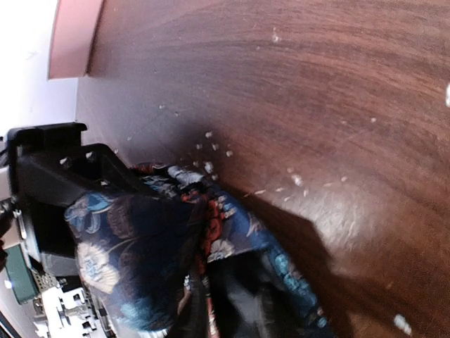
1. how far is the hand from the blue patterned fabric at pixel 139,242 at the finger tips
In inches, please.
1.8 in
